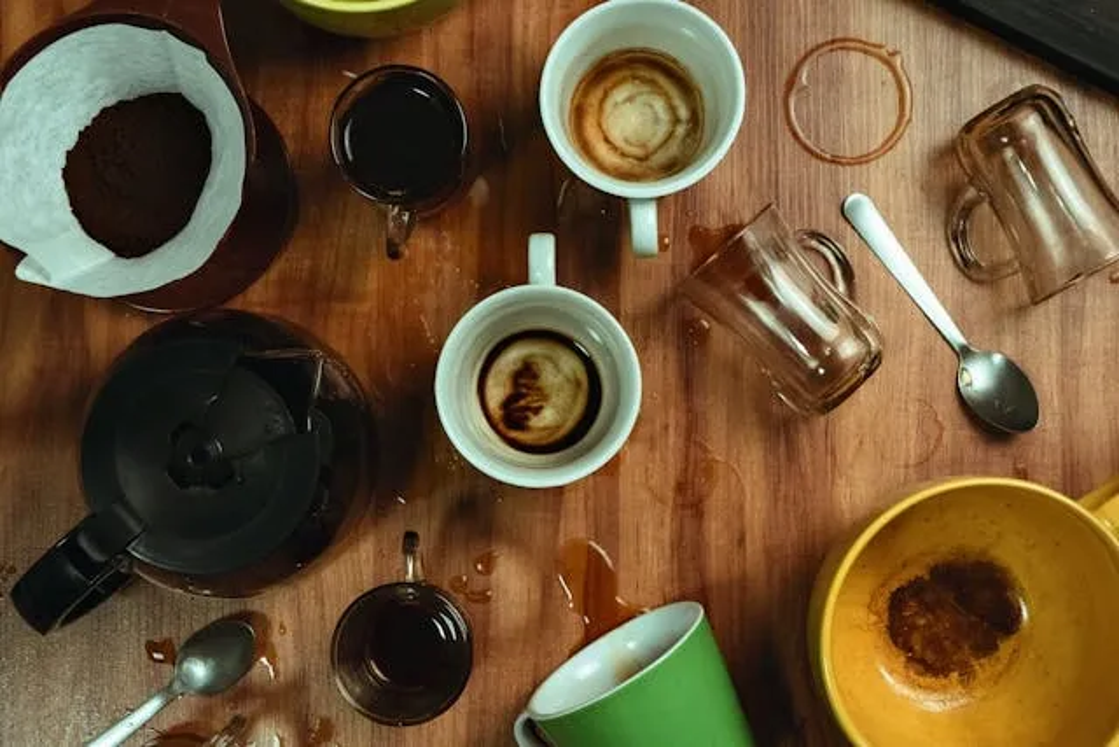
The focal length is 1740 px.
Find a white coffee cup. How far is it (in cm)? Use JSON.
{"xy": [525, 319], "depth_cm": 76.0}
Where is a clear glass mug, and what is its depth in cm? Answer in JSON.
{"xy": [791, 312], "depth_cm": 77.7}
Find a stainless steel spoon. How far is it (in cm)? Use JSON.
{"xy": [976, 366], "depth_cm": 77.0}
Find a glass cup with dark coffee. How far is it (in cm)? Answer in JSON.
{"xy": [401, 146], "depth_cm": 76.8}
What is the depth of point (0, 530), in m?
0.777
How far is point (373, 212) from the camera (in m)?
0.779
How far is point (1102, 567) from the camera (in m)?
0.739
